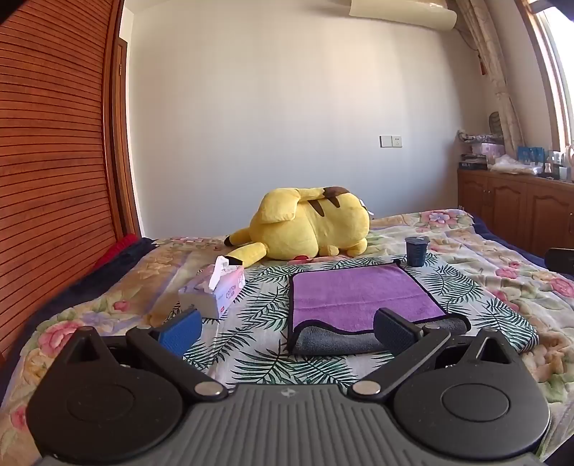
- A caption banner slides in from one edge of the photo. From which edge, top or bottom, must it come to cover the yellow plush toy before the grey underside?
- top
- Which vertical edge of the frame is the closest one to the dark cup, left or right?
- right
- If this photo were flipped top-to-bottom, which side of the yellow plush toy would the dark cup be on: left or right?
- right
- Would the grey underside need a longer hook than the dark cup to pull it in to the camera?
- no
